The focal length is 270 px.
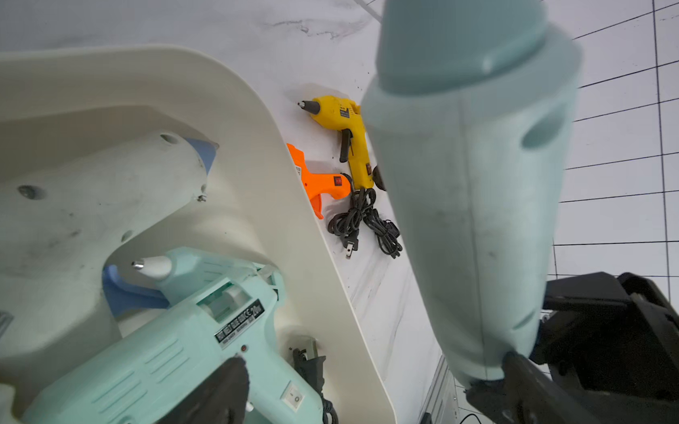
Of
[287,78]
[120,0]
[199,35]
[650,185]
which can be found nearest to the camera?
[120,0]

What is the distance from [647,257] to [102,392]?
2.382 feet

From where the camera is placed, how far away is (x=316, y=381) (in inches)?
9.55

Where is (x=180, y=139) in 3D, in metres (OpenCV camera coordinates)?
(-0.088, -0.038, 0.162)

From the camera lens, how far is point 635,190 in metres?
0.43

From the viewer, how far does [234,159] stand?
8.22 inches

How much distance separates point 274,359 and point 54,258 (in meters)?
0.11

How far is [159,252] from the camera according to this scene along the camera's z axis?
7.50 inches

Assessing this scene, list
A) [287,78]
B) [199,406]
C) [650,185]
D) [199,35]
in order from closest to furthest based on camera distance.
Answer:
1. [199,406]
2. [199,35]
3. [287,78]
4. [650,185]

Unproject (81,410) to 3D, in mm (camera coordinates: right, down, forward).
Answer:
(-91, 66, 106)

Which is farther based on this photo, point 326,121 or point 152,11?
point 326,121

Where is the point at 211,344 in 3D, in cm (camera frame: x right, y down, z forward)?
(-6.2, 6.1, 14.0)

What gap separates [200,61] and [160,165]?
0.05m

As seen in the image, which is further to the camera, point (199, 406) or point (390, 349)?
point (390, 349)

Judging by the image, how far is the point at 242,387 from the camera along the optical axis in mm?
97

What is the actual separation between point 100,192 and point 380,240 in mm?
352

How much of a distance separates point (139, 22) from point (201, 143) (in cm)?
9.5

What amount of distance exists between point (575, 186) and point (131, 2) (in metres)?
0.67

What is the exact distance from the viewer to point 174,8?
0.21 meters

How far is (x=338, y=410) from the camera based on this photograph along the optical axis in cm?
28.6

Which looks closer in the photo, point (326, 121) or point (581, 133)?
point (326, 121)

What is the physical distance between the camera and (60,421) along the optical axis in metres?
0.10

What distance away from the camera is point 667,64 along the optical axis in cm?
38.9
